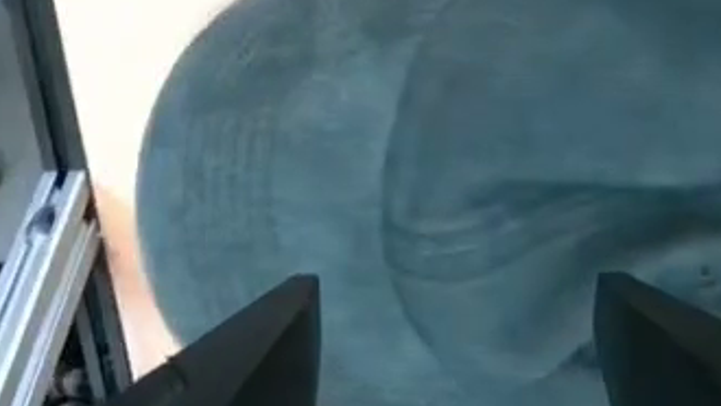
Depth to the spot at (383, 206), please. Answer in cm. Around 17.3 centimeters.
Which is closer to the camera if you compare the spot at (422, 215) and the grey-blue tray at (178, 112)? Not found.
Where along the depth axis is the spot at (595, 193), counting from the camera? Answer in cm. Around 15.2 centimeters.
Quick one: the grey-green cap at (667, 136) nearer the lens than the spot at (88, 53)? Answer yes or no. Yes.
